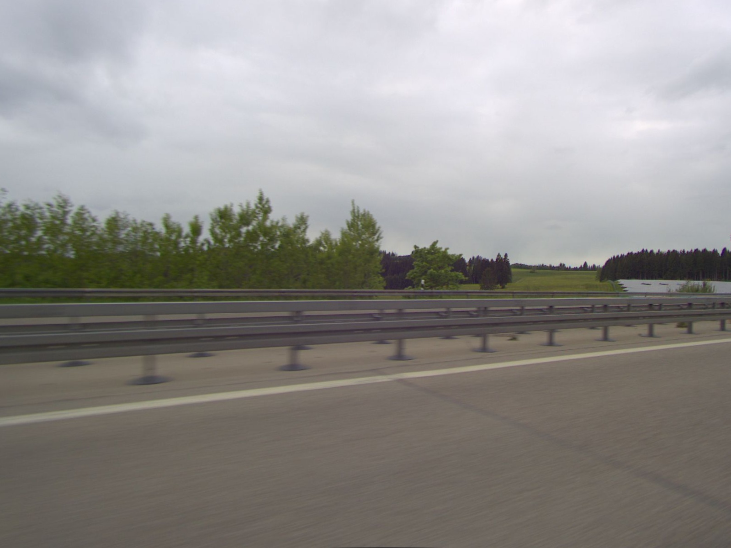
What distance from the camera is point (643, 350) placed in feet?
29.9

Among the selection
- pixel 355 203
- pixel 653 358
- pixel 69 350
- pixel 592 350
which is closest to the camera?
pixel 69 350

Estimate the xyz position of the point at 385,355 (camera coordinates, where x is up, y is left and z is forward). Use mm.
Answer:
(-1373, -352, 7852)

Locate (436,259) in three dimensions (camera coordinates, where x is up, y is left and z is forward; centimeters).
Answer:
(125, -634, 3987)

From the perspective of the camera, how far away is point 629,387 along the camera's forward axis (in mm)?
5950

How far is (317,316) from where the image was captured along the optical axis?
1024 cm

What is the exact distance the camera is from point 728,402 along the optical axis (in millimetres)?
5387

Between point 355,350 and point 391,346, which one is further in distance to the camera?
point 391,346

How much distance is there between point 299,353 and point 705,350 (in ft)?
27.8

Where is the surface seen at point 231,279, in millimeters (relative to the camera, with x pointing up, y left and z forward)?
(-315, 8250, 28291)

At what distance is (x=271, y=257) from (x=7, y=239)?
39.8ft

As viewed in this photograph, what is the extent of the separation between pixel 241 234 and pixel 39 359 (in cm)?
2167

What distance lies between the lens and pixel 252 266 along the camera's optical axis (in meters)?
29.5

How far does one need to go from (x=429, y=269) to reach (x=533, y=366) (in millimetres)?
32436

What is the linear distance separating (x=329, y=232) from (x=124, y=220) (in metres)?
13.0

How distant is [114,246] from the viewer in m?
24.5

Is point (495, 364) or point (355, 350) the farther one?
point (355, 350)

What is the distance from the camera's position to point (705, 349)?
9435 millimetres

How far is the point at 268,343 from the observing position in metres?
6.58

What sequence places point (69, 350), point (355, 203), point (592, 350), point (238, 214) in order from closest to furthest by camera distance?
point (69, 350), point (592, 350), point (238, 214), point (355, 203)

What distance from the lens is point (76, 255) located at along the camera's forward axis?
23.4 m

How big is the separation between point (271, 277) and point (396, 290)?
305 inches

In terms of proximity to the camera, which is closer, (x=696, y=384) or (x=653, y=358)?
(x=696, y=384)
